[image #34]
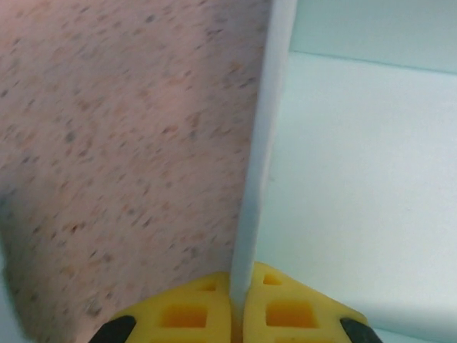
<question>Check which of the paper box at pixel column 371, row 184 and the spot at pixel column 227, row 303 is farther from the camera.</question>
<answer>the paper box at pixel column 371, row 184</answer>
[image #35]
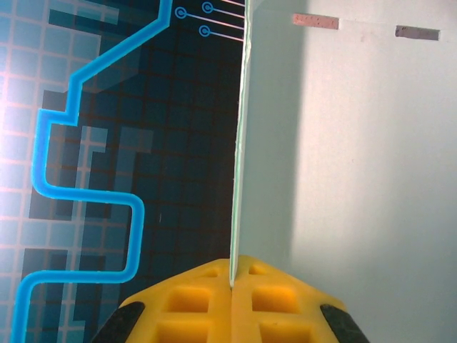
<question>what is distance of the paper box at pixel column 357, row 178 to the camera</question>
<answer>about 127 millimeters</answer>
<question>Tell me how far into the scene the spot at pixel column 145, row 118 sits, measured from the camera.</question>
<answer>about 407 millimeters</answer>
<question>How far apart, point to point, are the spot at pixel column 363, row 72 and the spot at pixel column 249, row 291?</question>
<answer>about 117 millimeters</answer>
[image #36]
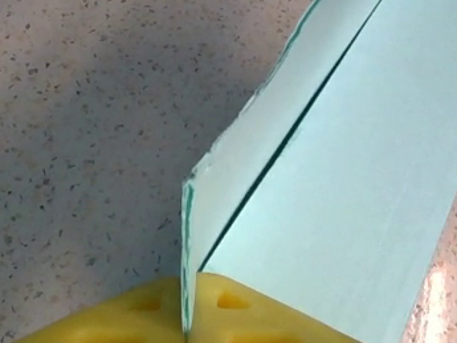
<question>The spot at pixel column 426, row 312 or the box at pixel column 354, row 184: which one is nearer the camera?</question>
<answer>the box at pixel column 354, row 184</answer>
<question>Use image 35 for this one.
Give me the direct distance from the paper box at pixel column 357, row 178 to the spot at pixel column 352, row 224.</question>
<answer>about 21 millimeters</answer>
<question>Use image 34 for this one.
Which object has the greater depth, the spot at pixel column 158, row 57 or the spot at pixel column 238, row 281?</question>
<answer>the spot at pixel column 158, row 57</answer>
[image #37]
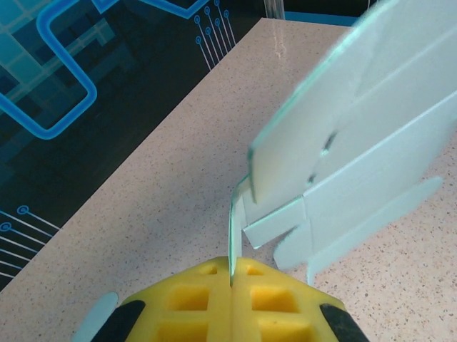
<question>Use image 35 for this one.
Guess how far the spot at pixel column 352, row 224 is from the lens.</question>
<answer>about 124 millimeters</answer>
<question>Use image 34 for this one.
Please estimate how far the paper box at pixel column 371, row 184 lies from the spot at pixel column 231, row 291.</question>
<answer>about 71 millimeters</answer>
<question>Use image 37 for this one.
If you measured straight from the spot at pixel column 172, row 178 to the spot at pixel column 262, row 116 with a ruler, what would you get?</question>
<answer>about 222 millimeters</answer>
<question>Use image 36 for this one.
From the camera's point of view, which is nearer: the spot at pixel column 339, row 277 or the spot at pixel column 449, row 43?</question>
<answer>the spot at pixel column 339, row 277</answer>
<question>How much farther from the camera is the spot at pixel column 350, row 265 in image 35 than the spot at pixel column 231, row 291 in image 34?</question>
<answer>49 millimeters</answer>
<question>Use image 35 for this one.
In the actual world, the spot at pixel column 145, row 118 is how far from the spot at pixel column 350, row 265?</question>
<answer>about 355 millimeters</answer>
